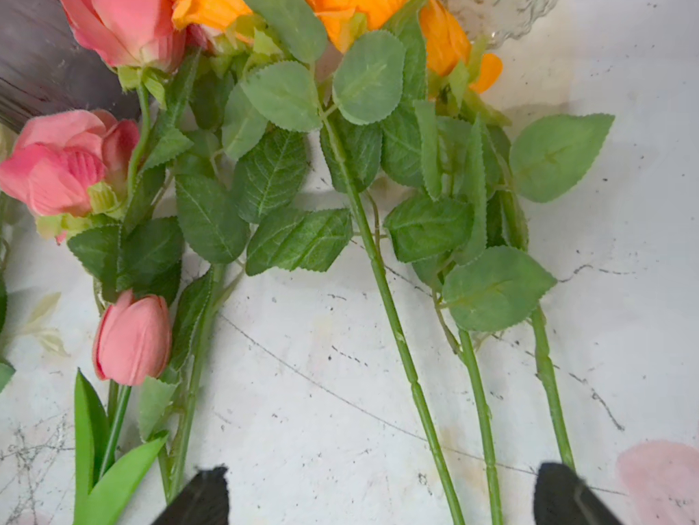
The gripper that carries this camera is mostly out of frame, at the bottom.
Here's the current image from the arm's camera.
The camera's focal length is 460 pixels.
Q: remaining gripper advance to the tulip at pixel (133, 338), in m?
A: 0.117m.
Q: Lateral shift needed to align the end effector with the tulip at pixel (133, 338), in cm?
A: Left: 12.1cm.
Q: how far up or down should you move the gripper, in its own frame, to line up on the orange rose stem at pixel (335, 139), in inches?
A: Up: 0.9in.
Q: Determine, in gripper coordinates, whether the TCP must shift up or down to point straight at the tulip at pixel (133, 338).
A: Down.
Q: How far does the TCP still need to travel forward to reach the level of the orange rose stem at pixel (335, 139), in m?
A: 0.159m.
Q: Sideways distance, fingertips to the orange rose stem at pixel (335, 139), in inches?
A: Left: 0.9in.
